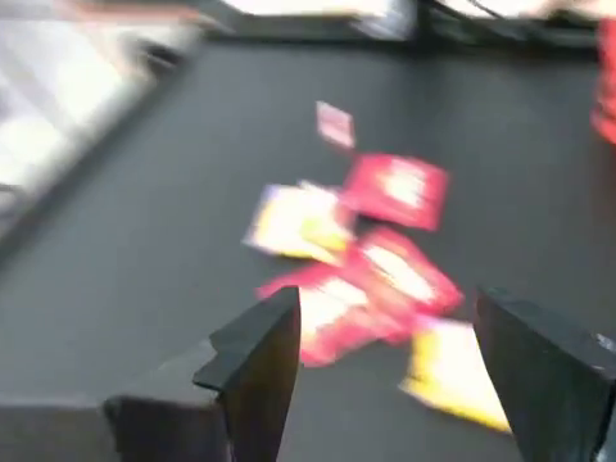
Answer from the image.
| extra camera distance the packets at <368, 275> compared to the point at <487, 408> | 9.1 centimetres |
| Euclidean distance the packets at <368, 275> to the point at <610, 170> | 26.3 centimetres |
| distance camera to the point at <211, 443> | 5.6 centimetres |
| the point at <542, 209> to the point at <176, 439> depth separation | 31.9 centimetres |
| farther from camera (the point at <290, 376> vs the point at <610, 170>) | the point at <610, 170> |
